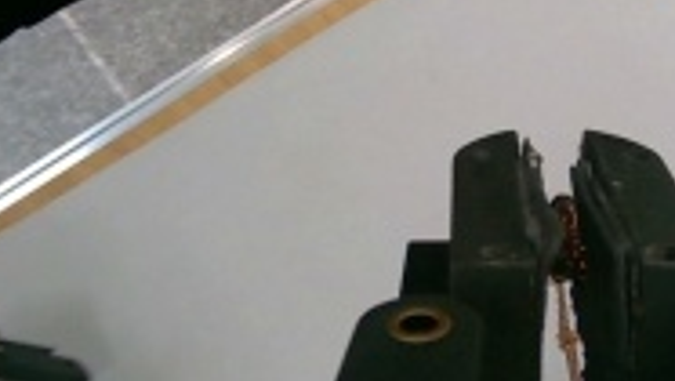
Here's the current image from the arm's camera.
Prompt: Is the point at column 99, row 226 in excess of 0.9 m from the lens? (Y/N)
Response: N.

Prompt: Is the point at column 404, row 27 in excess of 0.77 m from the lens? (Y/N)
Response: N.

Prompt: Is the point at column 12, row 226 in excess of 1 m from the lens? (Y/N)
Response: N.

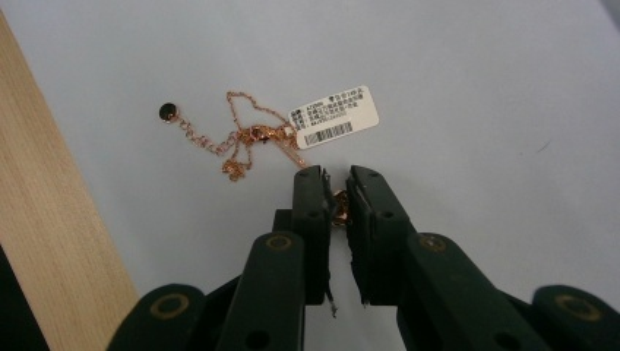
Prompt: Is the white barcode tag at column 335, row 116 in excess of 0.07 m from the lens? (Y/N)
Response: Y.

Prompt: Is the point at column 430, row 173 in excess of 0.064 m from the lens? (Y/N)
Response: Y.

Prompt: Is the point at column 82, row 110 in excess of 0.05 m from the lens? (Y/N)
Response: Y.

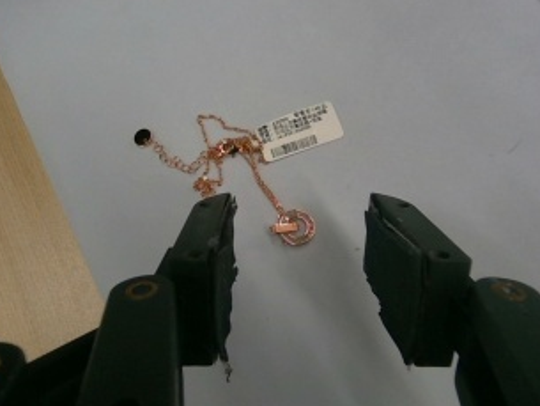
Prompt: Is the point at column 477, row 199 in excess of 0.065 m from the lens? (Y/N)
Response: Y.

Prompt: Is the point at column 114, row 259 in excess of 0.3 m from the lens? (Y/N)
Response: N.

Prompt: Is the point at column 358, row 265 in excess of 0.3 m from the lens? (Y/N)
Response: N.

